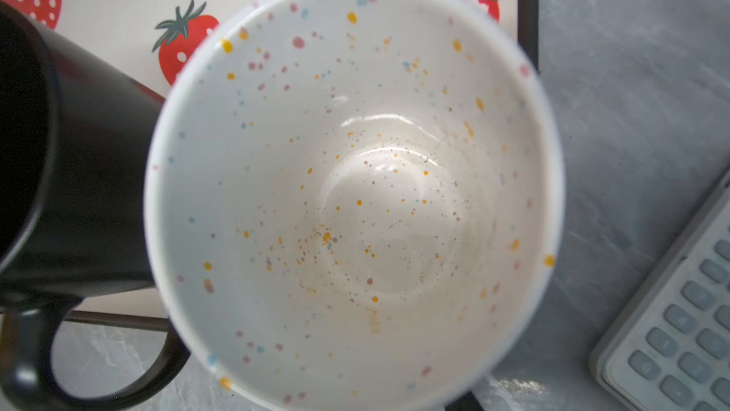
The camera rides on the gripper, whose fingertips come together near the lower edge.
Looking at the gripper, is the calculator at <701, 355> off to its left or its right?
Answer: right
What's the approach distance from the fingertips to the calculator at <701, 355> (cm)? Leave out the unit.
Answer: 2.0
